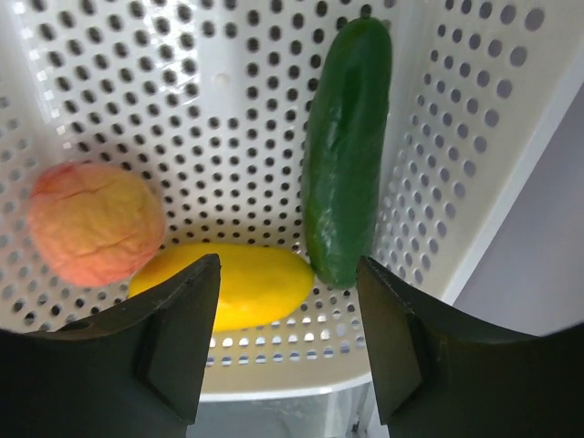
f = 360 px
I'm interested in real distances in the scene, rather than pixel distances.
The distance of the point at (170, 130) from the point at (62, 300) is about 0.126 m.
The depth of the point at (233, 375) is 0.236 m.
In this photo, of the point at (116, 383) and the point at (62, 300), the more distant one is the point at (62, 300).
